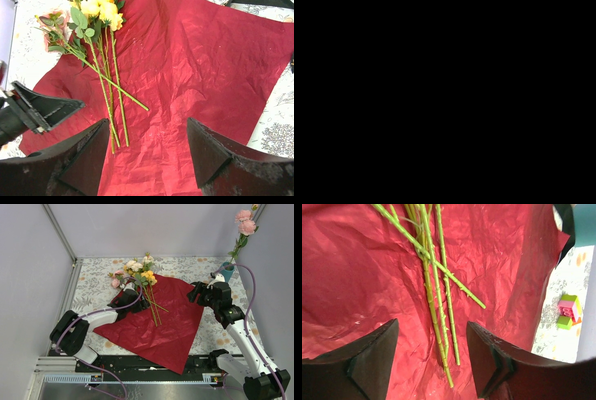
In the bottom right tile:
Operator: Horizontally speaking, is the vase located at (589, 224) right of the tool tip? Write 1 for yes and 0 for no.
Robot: 1
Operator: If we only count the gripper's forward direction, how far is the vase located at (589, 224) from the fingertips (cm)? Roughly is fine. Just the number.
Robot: 28
